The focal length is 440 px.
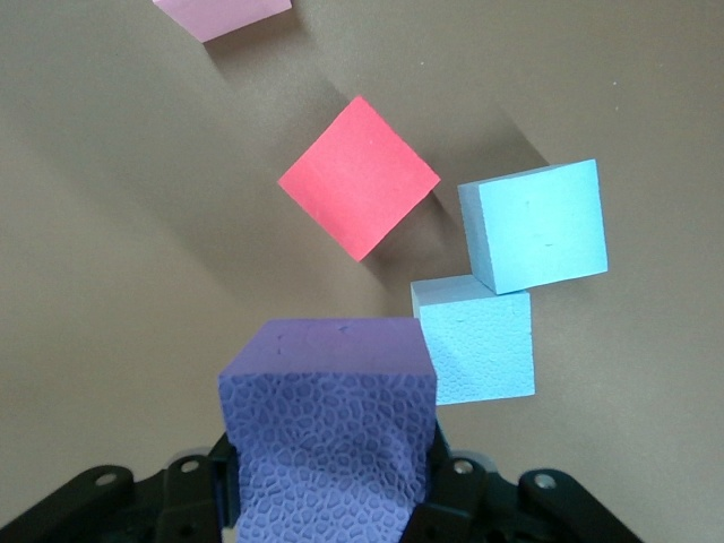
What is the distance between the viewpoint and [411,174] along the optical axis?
0.226m

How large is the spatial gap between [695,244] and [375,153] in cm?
22.6

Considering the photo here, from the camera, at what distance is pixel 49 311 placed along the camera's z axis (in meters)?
0.306

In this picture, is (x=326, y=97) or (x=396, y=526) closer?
(x=396, y=526)

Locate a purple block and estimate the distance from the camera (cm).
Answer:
[329,434], 12.5 cm

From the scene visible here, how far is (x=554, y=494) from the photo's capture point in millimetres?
101

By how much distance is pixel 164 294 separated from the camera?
0.302 meters

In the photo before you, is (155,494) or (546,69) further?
(546,69)

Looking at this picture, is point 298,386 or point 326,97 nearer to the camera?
point 298,386

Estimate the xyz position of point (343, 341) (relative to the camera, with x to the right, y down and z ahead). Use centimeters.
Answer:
(-0.7, 2.2, 14.7)

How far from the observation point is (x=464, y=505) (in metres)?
0.094

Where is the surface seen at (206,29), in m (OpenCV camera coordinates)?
(-0.094, -0.146, 0.257)

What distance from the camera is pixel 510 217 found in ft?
0.748

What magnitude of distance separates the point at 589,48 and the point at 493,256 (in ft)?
0.495

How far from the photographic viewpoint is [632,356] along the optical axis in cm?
30.2

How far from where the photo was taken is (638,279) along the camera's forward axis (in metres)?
0.292

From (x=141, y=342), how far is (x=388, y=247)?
0.187 metres

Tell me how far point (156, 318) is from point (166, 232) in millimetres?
61
